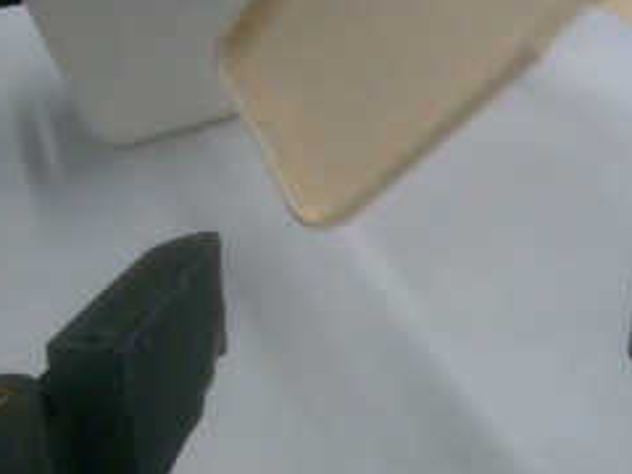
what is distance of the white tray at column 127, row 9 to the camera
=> 276mm
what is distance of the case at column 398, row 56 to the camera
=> 166mm
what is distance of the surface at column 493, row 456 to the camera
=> 199mm
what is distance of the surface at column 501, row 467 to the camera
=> 196mm
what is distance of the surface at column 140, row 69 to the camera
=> 299mm
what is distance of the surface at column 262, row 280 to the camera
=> 262mm
